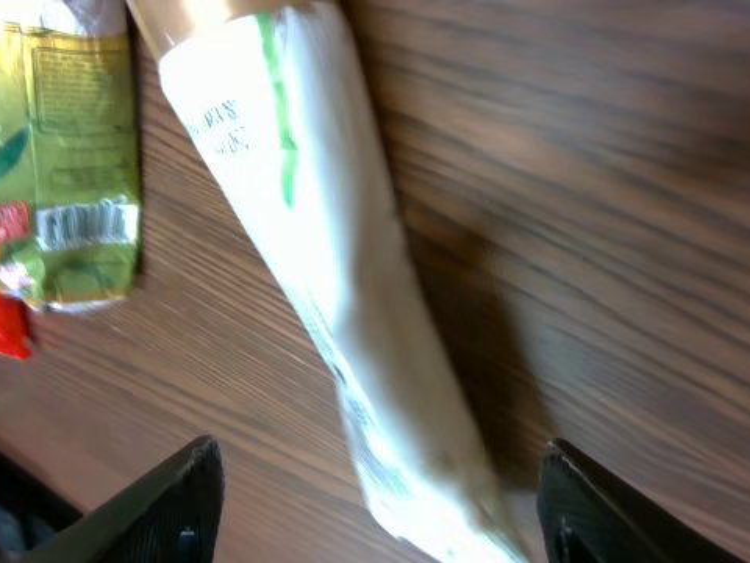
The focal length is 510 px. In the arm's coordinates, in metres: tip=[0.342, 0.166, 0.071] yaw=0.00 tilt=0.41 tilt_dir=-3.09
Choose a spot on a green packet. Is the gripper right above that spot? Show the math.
Green packet: at (47, 213)
Spot straight below the gripper: (477, 294)
Error right in the image ≈ -0.155 m
Error up in the image ≈ 0.014 m
Image right, in the arm's axes = (cos(yaw), sin(yaw)) = (cos(0.00), sin(0.00)) = (1.000, 0.000)
Image up, in the arm's axes = (-sin(yaw), cos(yaw)) = (0.000, 1.000)
Move = error right × image right + error up × image up = -0.155 × (1.000, 0.000) + 0.014 × (0.000, 1.000) = (-0.155, 0.014) m
New position = tip + move = (0.342, 0.166) + (-0.155, 0.014) = (0.187, 0.180) m
Distance to move = √((-0.155)² + 0.014²) = 0.156 m
Lined up (within 0.02 m)? 0.156 ≥ 0.02, so no
